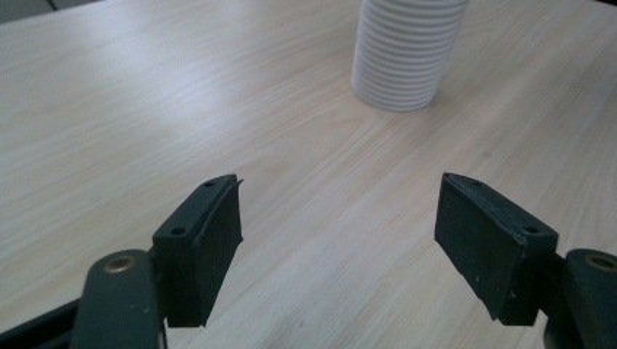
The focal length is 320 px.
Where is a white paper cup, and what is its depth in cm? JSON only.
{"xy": [408, 28], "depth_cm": 20.8}
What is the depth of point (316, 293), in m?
0.16
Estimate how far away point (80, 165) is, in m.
0.21
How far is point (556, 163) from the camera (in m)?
0.23
